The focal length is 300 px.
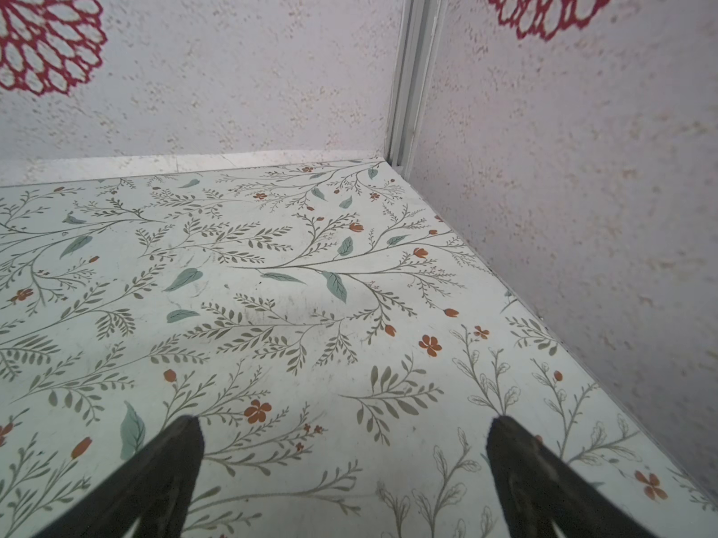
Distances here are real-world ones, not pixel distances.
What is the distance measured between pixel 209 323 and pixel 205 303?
21mm

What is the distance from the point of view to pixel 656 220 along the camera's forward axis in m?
0.223

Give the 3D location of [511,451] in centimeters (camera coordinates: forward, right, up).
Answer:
(8.6, 4.2, -4.7)

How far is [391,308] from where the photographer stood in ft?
0.828

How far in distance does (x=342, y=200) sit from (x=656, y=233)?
0.283 metres

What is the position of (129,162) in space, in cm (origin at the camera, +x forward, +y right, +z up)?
(38.8, -30.9, 13.4)

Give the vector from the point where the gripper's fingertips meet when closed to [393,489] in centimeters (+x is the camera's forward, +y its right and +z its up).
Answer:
(6.7, 2.3, -6.1)

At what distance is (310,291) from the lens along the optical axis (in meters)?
0.257

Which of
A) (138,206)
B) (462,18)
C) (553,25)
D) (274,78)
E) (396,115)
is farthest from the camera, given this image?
(396,115)

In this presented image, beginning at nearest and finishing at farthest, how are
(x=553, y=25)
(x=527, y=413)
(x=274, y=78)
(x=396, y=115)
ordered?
(x=527, y=413) → (x=553, y=25) → (x=274, y=78) → (x=396, y=115)

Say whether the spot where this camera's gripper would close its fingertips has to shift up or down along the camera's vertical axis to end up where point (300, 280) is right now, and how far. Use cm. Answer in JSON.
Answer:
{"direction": "up", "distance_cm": 3.9}

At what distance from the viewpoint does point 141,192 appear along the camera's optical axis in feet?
1.124

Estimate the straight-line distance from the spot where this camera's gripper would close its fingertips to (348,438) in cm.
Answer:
9.3

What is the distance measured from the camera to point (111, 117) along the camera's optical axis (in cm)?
36.3

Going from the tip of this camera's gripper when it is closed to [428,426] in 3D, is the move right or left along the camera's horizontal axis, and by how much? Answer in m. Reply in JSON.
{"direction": "right", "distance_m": 0.047}

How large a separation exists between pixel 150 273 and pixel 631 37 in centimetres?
40.8

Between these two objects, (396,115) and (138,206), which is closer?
(138,206)

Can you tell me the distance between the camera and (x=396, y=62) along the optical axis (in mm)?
445

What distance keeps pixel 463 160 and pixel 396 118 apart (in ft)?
0.474

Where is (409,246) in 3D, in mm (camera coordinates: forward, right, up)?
(314, 52, 22)

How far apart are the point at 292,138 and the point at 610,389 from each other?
0.468m

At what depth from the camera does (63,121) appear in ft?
1.145

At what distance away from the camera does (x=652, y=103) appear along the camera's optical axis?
8.43 inches

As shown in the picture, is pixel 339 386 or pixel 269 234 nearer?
pixel 339 386

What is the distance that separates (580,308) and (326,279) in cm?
23.3

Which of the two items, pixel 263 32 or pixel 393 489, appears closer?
pixel 393 489

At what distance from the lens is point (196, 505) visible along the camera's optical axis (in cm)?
14.8
